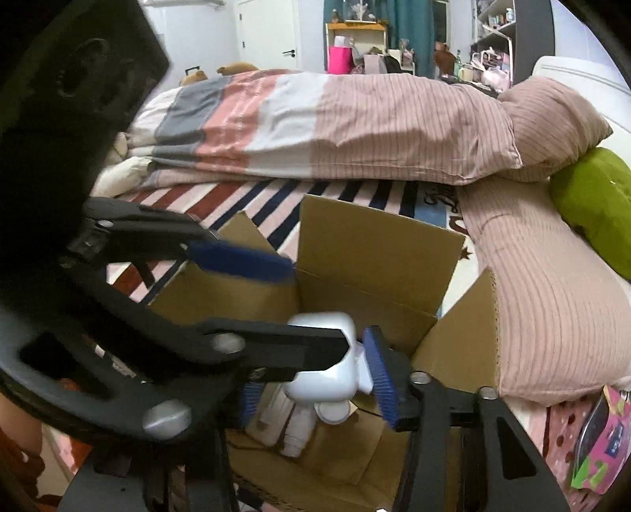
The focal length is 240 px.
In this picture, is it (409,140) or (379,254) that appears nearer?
(379,254)

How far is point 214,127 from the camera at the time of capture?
0.511 m

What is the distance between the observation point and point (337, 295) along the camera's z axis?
21.7cm

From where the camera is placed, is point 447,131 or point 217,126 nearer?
point 447,131

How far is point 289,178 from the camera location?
569mm

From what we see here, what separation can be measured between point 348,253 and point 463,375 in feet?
0.405

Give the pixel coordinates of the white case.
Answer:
(330, 385)

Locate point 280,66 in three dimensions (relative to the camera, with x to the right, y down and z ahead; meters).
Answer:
(-0.432, -2.556, 2.257)

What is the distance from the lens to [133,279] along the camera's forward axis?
1.172ft

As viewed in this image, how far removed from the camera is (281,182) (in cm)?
55.7

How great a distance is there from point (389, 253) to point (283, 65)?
3303 millimetres

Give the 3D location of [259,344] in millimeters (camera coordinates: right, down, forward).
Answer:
(-15, 21, 64)

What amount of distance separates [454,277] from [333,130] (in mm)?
357

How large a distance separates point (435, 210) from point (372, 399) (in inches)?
15.49

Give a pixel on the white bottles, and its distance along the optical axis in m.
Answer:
(294, 425), 0.198 m

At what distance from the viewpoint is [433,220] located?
43.0cm

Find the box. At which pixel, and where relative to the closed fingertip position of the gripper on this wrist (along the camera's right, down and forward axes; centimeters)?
(379, 252), offset (4.7, -4.9, 4.9)

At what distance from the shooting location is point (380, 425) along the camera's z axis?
20.4 cm

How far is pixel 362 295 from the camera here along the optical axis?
20.2 cm

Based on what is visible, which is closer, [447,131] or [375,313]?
[375,313]
